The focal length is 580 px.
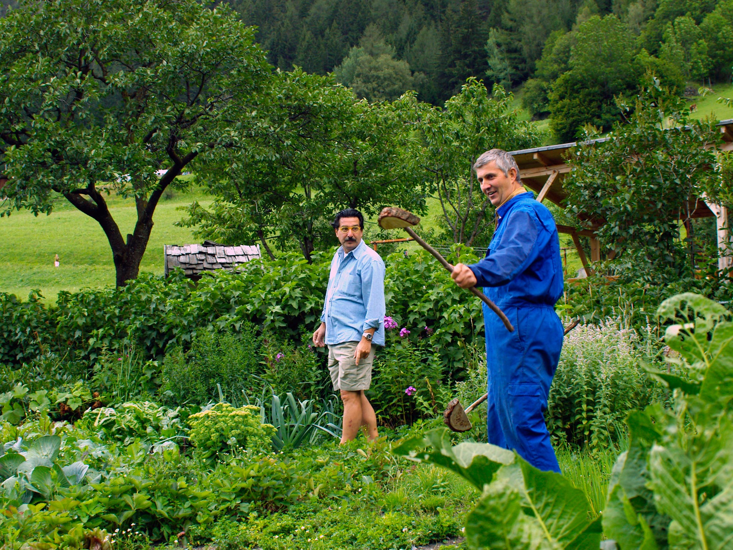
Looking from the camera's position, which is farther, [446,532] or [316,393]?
[316,393]

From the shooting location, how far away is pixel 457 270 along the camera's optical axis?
2186mm

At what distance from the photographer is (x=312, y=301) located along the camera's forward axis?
18.5 ft

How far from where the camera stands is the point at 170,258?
12258 millimetres

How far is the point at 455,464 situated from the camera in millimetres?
754

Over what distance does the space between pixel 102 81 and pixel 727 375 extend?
46.5 ft

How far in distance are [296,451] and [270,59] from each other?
189 ft

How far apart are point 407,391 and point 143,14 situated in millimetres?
10234

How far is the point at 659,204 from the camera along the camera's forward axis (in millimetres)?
5117

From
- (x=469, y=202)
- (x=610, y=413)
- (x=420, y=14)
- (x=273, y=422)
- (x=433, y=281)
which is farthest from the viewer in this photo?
(x=420, y=14)

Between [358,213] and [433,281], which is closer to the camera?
[358,213]

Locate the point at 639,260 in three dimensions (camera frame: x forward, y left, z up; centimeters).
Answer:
(509, -239, 13)

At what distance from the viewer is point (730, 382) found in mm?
718

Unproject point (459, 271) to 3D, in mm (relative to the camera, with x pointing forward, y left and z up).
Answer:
(2184, -349, 12)

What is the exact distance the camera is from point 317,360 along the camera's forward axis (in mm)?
5578

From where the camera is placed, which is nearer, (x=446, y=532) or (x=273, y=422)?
(x=446, y=532)

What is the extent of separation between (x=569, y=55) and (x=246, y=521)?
5890cm

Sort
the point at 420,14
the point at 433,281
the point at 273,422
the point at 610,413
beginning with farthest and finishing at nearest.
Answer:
the point at 420,14
the point at 433,281
the point at 273,422
the point at 610,413

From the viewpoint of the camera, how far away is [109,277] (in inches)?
998

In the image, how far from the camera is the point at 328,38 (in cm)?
6400

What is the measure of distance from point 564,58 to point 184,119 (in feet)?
165

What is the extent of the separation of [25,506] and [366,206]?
15535 millimetres

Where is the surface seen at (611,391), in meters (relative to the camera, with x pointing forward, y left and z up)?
(3.93, -1.66, -0.79)
